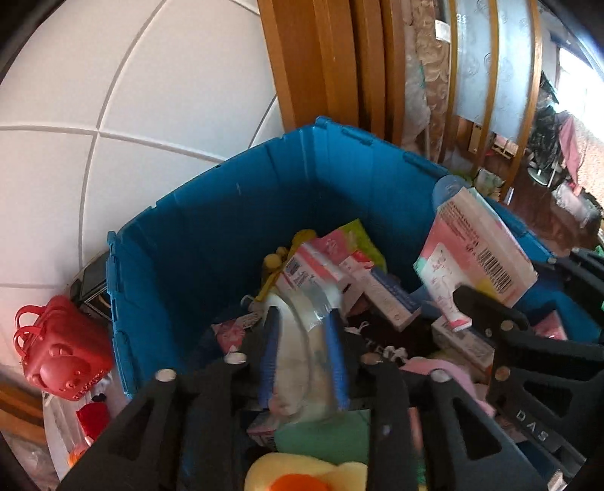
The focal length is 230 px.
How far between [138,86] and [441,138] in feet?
3.874

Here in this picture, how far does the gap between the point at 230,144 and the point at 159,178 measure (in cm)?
20.3

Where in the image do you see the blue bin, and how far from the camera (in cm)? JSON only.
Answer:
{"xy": [234, 219], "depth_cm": 36.9}

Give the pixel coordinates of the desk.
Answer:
[57,434]

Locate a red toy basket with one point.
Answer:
(60,351)

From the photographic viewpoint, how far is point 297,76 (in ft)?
1.376

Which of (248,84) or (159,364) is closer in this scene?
(159,364)

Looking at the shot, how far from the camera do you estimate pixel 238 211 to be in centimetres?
36.4

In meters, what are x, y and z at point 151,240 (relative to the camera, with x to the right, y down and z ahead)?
(-0.224, -0.022, 0.297)

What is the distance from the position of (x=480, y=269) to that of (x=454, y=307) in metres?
0.032

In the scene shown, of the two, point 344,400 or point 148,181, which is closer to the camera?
point 344,400

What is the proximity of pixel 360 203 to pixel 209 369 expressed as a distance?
1.135ft

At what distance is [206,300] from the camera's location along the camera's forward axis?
0.422 metres

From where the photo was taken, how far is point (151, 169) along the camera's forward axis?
433 millimetres

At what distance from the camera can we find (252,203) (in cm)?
37.3

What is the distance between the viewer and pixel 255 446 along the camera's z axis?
0.185 m

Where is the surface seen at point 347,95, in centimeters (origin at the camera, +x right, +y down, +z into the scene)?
(12.3, -41.8, 49.9)

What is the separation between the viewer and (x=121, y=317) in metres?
0.163

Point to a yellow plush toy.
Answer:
(302, 476)

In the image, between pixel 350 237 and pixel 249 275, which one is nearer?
pixel 350 237

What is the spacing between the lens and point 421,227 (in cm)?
28.2

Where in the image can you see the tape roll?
(302, 340)
